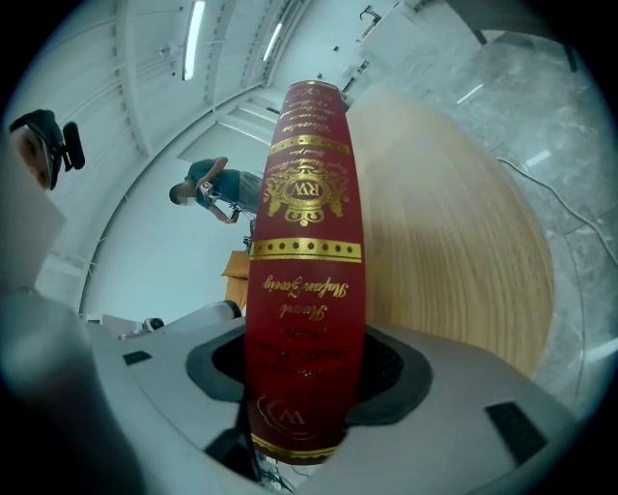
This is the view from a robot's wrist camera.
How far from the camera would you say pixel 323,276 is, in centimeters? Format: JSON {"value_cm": 6.5}
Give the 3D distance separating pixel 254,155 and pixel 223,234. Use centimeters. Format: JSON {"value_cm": 191.2}
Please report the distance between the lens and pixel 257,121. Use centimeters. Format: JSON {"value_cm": 305.5}
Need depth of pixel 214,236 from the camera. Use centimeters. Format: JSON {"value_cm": 175.7}
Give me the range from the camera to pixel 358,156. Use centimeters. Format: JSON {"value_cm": 30.6}
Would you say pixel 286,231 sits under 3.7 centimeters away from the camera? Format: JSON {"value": false}
